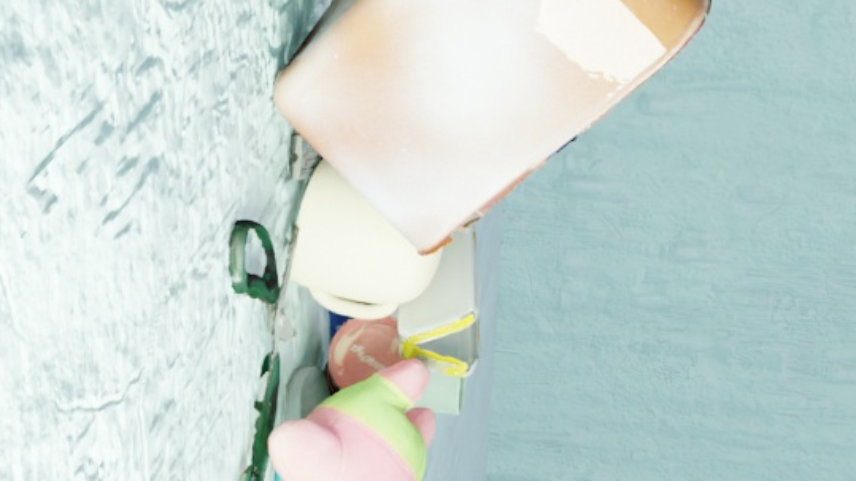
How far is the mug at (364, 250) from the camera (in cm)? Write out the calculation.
Opposite edges: (303, 193), (426, 289)
Real size ≈ 11.4 cm
Size in the image = sqrt((426 - 303)^2 + (289 - 193)^2) = 156 px
Focal length ≈ 1460 px
Depth = focal length * real size / size in the image = 1460 * 11.4 / 156 = 106.7 cm
